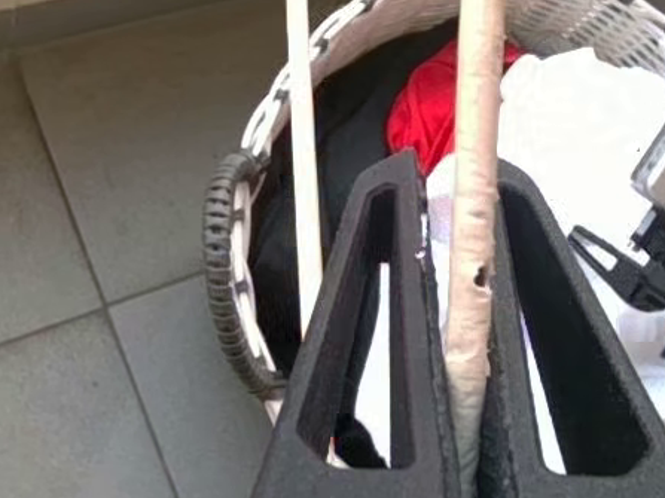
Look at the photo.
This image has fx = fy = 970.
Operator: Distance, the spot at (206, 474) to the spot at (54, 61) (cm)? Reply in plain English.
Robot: The direct distance between the spot at (206, 474) and the spot at (54, 61) works out to 37.6 cm.
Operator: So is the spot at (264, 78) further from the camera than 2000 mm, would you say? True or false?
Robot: False.
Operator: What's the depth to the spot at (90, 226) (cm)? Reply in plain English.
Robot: Seen from the camera, the spot at (90, 226) lies at a depth of 81.9 cm.
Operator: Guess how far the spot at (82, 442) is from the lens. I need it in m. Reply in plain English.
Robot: The estimated depth of the spot at (82, 442) from the camera is 0.779 m.
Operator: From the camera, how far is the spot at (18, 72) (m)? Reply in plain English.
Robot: The camera sees the spot at (18, 72) at a depth of 0.823 m.
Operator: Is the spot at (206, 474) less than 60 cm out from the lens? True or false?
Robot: False.
